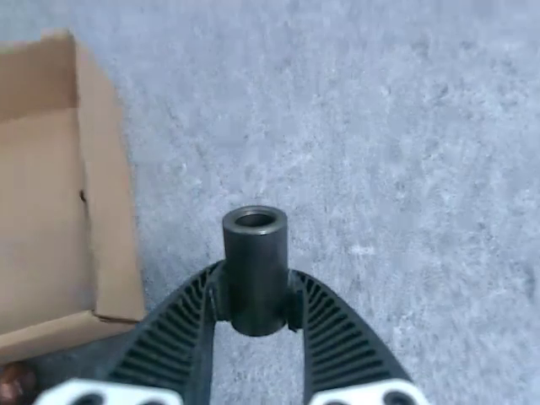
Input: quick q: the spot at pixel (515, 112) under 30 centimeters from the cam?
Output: yes
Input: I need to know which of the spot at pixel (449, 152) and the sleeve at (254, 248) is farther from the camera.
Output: the spot at pixel (449, 152)
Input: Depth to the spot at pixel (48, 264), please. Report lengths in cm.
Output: approx. 21.1 centimeters
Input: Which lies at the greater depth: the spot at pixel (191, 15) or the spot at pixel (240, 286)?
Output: the spot at pixel (191, 15)
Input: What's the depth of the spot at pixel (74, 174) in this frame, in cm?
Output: approx. 22.8 centimeters
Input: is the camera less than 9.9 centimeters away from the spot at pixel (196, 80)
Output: no
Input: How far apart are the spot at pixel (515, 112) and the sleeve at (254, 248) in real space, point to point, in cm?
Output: approx. 19.0 centimeters
